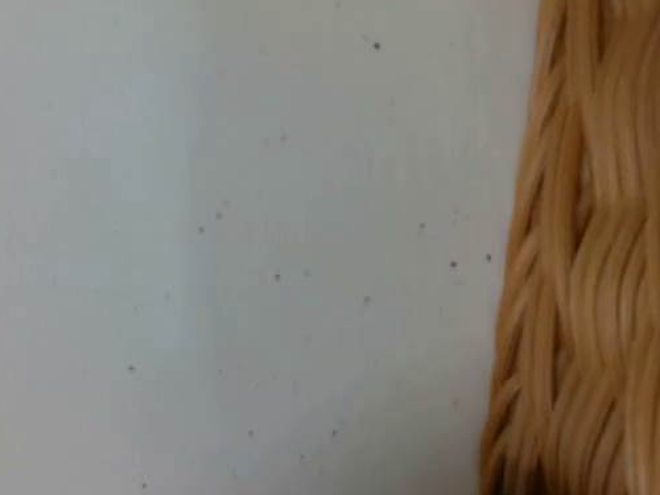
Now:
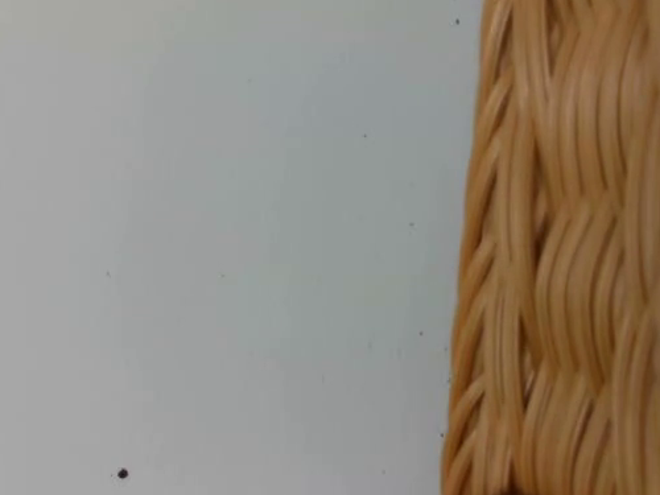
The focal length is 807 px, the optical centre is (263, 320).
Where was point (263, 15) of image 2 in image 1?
out of view
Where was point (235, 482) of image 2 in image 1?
[41, 209]
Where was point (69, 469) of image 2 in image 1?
out of view
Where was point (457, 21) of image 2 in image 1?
out of view
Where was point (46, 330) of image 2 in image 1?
out of view
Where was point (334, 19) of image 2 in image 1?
out of view
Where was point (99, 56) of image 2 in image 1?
out of view
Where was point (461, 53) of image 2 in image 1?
out of view
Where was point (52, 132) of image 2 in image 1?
out of view
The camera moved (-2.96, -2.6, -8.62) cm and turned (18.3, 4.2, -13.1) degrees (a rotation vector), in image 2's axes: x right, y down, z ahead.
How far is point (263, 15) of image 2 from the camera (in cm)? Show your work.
Same point in image 1: out of view, so can't triangulate
Depth ≈ 19.8 cm
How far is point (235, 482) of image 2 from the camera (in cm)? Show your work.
Same point in image 1: (41, 209)
Lens distortion: small
Without the rotation = (41, 209) rotated by (-18.3, -4.2, 13.1) degrees = (-21, 411)
Shift in x = -21 - 235 = -256 px
Pixels from centre = -21 - 263 = -284 px
Depth = (focal length · move right - pixels from centre · move ahead) / shift = (807 · (-2.96) - (-284) · (-8.62)) / (-256) = (-2388.72 - 2448.08) / (-256) = -4836.8 / (-256) = 18.9 cm
